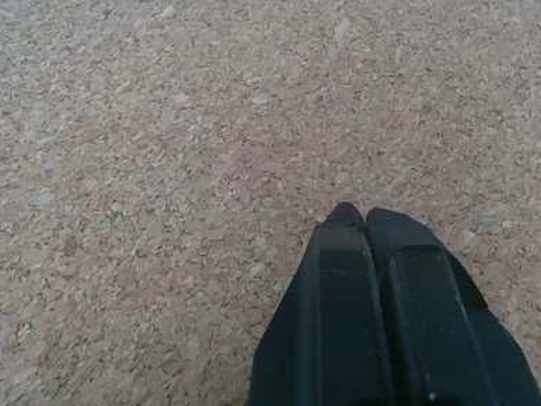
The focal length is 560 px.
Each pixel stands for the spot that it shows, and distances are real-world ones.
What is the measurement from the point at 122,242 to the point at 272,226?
0.096 ft

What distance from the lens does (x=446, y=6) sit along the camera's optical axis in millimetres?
144

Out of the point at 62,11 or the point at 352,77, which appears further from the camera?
the point at 62,11

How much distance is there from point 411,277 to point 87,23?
0.12 meters

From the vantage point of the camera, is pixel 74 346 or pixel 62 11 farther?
pixel 62 11

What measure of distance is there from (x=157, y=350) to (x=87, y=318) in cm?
1.5

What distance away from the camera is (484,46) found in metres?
0.13

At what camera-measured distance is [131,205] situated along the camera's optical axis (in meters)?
0.12

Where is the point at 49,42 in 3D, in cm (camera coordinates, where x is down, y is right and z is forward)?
(-4.3, -5.8, 15.0)

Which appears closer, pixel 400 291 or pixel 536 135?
pixel 400 291

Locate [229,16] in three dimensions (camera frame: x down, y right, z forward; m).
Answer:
(-0.051, -0.011, 0.150)

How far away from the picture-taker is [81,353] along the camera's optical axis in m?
0.10

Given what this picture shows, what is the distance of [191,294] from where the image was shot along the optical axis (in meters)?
0.10

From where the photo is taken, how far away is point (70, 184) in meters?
0.12

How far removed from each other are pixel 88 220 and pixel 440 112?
79 millimetres

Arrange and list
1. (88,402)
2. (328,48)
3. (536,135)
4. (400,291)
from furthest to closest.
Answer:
(328,48) → (536,135) → (88,402) → (400,291)

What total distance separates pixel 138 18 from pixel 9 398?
0.10m

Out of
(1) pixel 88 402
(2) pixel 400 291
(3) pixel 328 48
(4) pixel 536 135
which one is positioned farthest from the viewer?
(3) pixel 328 48

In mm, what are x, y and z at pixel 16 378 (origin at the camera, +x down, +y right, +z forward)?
(29, -42, 97)

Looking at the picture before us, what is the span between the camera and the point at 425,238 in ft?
0.29

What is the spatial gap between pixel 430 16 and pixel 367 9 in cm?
1.7

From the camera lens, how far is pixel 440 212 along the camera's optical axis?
0.11 m

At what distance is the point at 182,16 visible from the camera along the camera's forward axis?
152 millimetres
